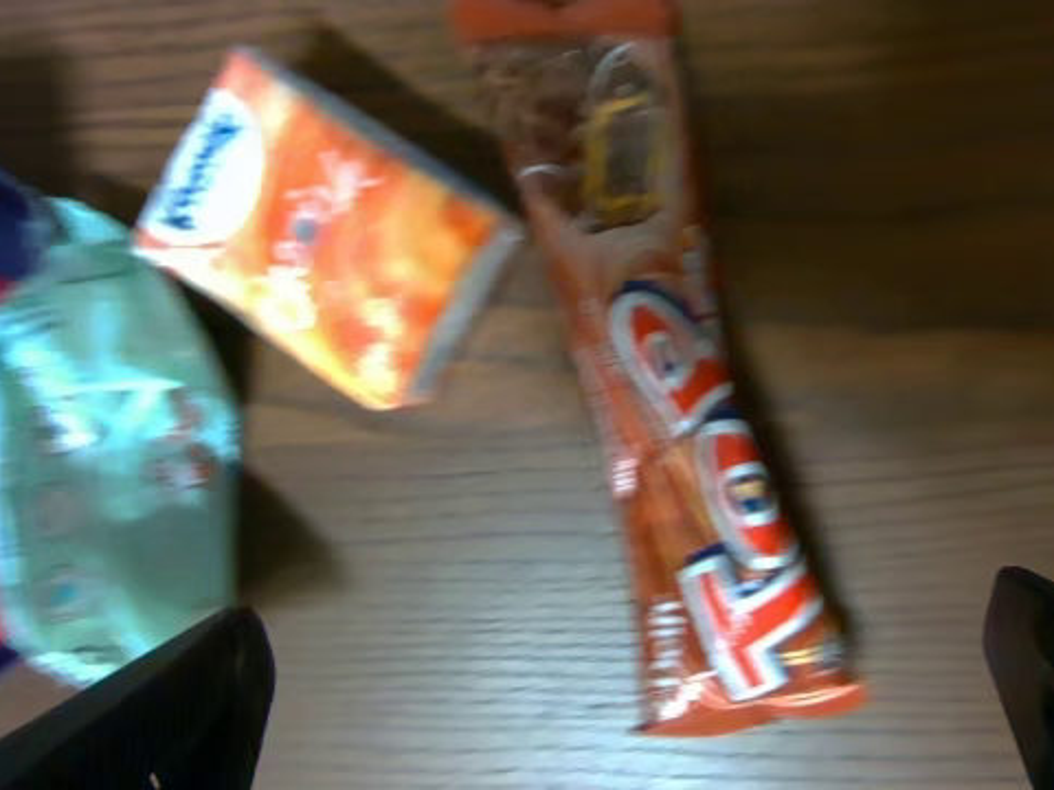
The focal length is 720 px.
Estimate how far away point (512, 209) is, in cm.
17.8
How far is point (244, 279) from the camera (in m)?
0.157
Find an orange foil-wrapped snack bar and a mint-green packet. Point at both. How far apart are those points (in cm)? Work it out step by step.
Orange foil-wrapped snack bar: at (308, 218), depth ≈ 15.4 cm
Mint-green packet: at (108, 431), depth ≈ 15.8 cm
Difference in the image plane ≈ 6.6 cm
Depth difference = 15.8 - 15.4 = 0.4 cm
Total distance = √(difference in the image plane² + depth difference²) = √(6.6² + 0.4²) = 6.6 cm
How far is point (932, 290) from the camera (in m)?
0.167
